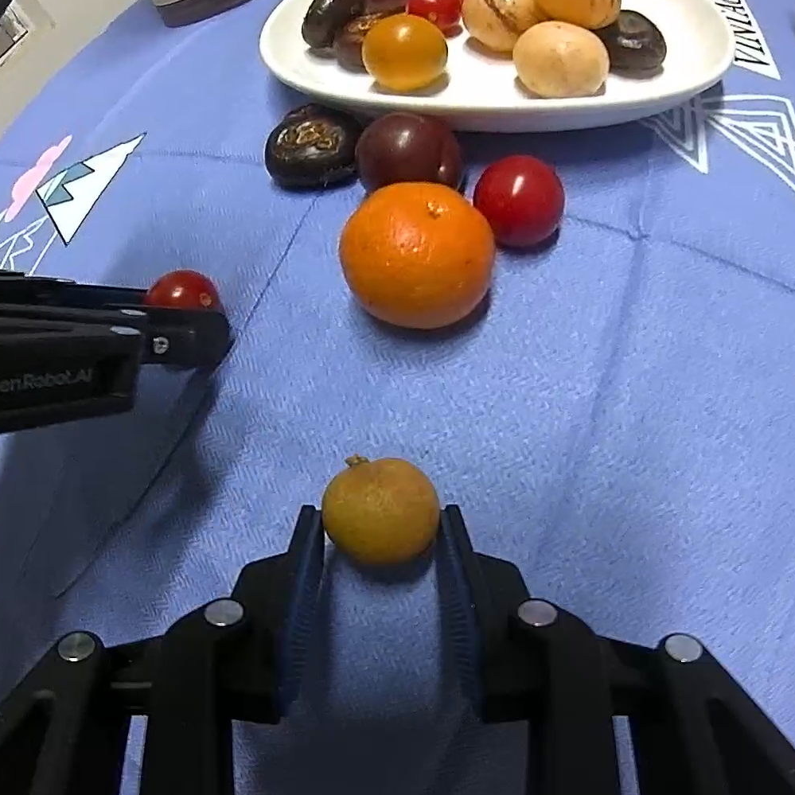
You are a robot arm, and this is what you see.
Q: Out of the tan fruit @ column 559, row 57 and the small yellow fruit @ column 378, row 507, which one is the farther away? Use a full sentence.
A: As for the tan fruit @ column 559, row 57 and the small yellow fruit @ column 378, row 507, the farther away is the tan fruit.
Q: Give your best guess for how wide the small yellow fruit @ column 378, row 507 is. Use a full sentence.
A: The width across the small yellow fruit @ column 378, row 507 works out to 2.8 cm.
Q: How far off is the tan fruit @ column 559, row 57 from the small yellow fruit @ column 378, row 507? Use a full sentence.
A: The estimated distance from the tan fruit @ column 559, row 57 to the small yellow fruit @ column 378, row 507 is 18.7 cm.
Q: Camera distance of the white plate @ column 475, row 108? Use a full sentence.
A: The camera is separated from the white plate @ column 475, row 108 by 14.7 cm.
